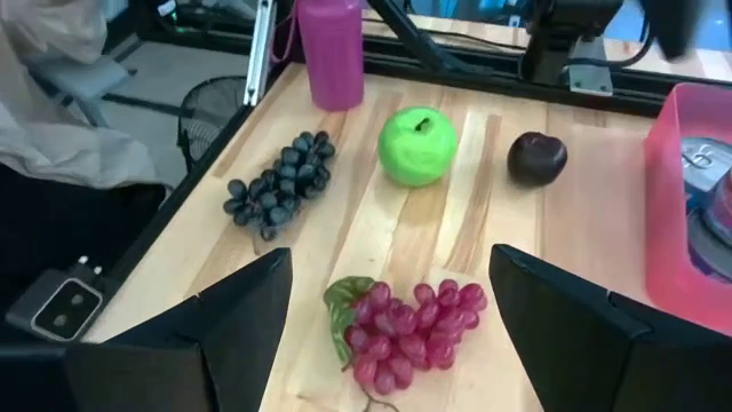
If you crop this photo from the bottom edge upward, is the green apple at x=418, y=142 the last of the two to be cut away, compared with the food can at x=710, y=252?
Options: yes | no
yes
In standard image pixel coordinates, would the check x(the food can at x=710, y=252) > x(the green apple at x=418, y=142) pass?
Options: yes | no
yes
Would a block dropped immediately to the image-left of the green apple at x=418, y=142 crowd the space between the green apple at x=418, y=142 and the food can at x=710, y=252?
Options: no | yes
no
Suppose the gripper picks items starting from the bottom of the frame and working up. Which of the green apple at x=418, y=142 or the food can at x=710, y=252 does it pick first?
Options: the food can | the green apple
the food can
